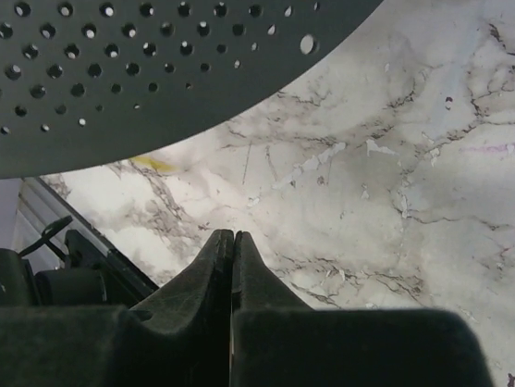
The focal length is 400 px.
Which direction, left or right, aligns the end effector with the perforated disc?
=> Left
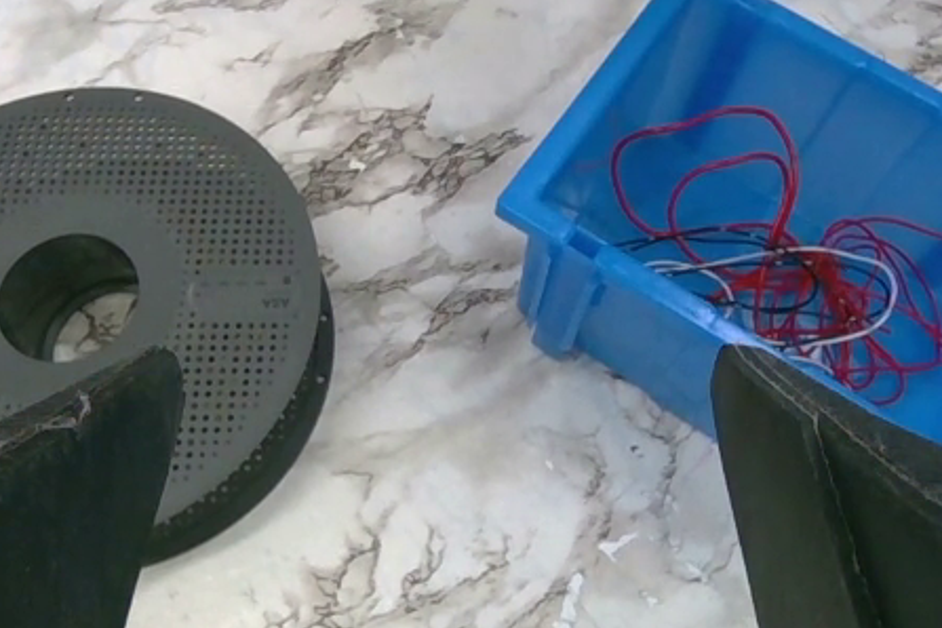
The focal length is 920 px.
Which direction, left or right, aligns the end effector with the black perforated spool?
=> Left
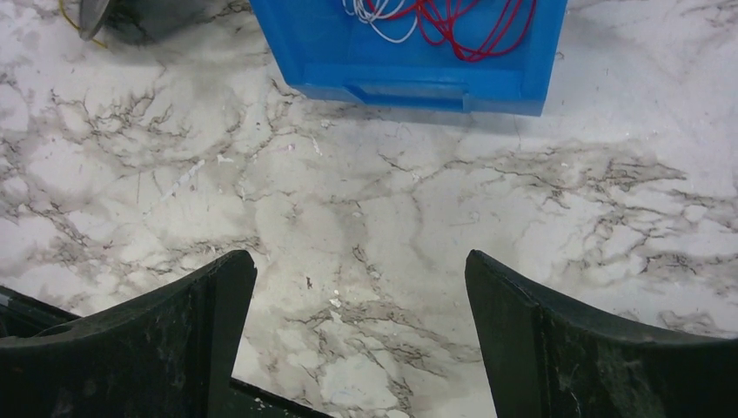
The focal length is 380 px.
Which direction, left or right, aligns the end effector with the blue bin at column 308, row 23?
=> Left
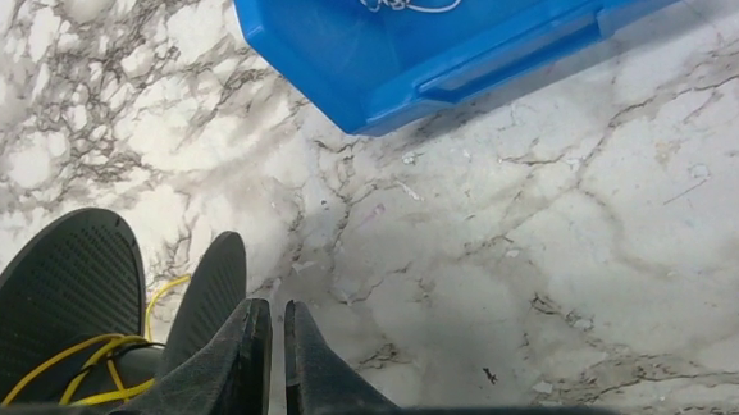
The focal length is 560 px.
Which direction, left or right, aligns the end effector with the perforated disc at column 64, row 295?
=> Left
